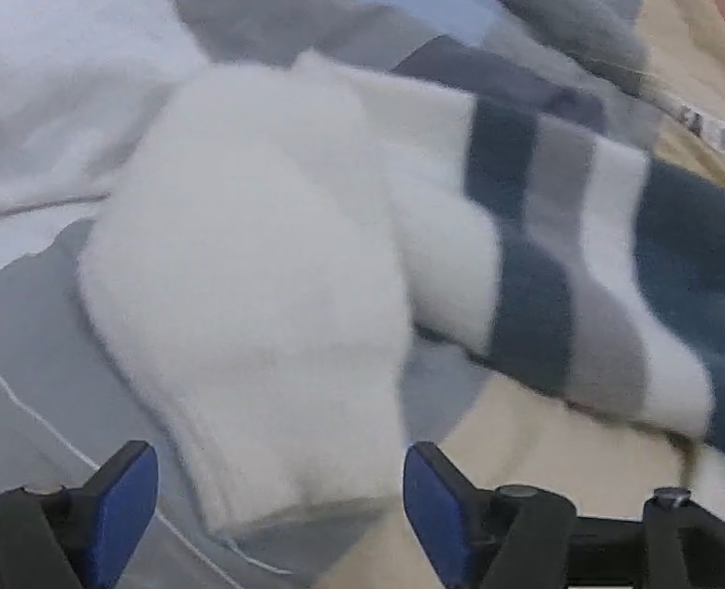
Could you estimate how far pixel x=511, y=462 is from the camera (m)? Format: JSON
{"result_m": 0.279}

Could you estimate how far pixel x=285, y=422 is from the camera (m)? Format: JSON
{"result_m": 0.236}

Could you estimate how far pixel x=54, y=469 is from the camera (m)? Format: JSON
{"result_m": 0.217}

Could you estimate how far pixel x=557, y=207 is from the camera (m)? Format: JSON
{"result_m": 0.363}

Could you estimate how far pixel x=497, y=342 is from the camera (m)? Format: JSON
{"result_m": 0.298}

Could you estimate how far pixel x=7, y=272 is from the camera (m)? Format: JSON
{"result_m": 0.267}

